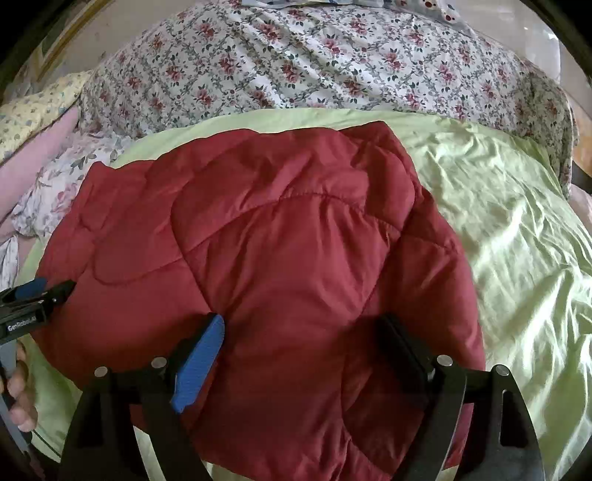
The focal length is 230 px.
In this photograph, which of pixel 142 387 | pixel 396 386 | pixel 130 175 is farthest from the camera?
pixel 130 175

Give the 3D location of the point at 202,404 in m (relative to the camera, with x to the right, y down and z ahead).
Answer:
(-0.046, 0.070, 0.082)

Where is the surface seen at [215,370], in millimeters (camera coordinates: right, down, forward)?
(-40, 55, 92)

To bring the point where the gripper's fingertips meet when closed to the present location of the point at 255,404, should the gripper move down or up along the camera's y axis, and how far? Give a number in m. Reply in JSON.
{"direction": "down", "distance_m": 0.028}

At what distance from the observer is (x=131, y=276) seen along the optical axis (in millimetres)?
112

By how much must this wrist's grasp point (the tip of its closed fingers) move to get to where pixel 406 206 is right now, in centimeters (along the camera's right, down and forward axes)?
(6.9, -6.8, 0.9)

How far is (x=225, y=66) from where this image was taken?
0.363m

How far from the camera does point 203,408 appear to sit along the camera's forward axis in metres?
0.081

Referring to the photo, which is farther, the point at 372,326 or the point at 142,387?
the point at 372,326

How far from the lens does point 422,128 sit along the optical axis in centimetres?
37.1

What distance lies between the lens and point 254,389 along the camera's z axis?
84 mm

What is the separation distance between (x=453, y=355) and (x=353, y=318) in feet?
0.174

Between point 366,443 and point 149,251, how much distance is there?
0.521 feet

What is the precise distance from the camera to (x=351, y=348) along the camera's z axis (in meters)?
0.095

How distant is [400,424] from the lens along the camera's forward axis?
0.220 feet

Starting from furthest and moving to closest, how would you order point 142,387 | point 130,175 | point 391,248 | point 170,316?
point 130,175 > point 391,248 > point 170,316 > point 142,387

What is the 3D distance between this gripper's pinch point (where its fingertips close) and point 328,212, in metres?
0.063

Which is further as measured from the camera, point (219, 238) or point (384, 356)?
point (219, 238)

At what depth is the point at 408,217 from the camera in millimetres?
133

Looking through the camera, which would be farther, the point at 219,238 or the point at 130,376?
the point at 219,238

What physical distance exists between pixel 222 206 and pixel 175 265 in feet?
0.158

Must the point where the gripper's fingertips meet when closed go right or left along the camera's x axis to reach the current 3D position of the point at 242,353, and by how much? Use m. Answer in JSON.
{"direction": "left", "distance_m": 0.028}

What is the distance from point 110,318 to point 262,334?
0.311ft

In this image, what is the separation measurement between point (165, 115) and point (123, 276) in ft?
1.854

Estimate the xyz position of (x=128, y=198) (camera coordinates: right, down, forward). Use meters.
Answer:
(-0.182, -0.058, 0.185)

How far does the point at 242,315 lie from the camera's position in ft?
0.340

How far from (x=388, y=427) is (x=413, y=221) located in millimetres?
116
